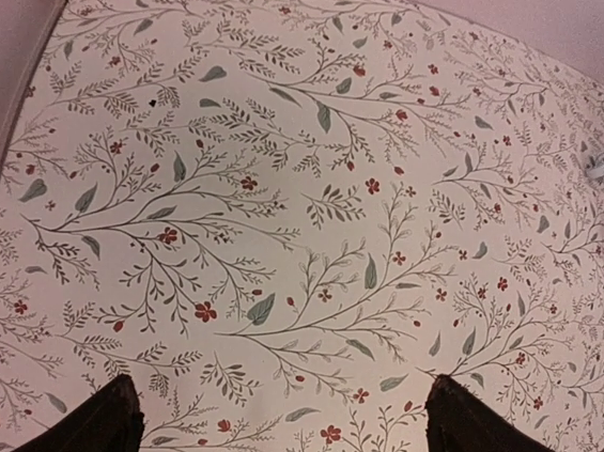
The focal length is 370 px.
(1) whats the distance gripper tips -> the floral cloth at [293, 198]
Solution: approx. 26.7 centimeters
